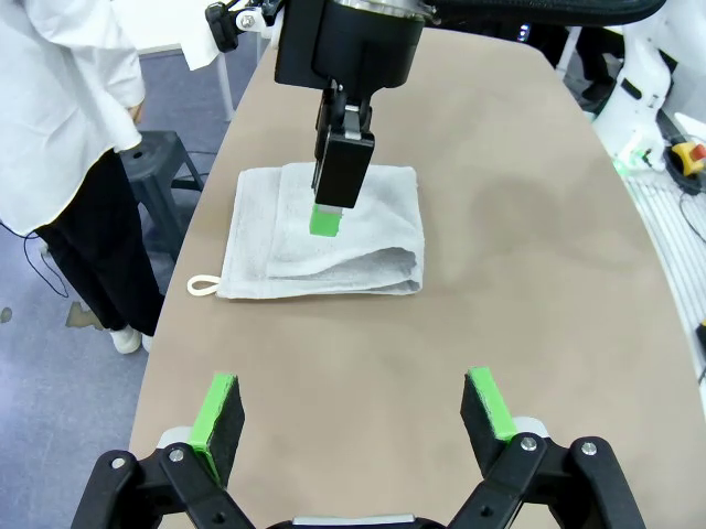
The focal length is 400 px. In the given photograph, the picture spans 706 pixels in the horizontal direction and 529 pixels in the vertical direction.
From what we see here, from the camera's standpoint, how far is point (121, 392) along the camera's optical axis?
1.159 meters

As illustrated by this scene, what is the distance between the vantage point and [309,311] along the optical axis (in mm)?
371

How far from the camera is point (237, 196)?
448 mm

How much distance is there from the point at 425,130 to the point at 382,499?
1.525 feet

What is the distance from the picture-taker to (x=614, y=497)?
2.65 inches

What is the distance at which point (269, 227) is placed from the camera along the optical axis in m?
0.427

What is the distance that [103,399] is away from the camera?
1.138 metres

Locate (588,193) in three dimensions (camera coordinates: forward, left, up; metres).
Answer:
(0.488, -0.332, 0.111)

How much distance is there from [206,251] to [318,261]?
0.122 meters

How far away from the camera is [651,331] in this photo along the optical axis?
14.50 inches

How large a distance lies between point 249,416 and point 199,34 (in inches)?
11.43

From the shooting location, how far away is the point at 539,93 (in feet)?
2.082

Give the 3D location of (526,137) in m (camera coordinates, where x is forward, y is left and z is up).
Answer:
(0.548, -0.267, 0.206)

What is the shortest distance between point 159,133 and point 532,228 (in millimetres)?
1282

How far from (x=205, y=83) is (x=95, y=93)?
2032 mm

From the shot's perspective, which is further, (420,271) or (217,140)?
(217,140)

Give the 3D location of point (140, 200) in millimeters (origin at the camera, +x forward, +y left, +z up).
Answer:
(1180, 696, 237)

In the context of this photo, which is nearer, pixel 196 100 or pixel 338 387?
pixel 338 387

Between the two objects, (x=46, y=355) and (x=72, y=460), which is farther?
(x=46, y=355)

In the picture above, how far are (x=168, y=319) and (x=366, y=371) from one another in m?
0.197

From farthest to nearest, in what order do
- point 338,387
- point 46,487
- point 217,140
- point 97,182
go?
1. point 217,140
2. point 46,487
3. point 97,182
4. point 338,387

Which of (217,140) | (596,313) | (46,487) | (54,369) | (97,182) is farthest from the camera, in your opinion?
(217,140)

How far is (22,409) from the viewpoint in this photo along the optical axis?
3.511 ft
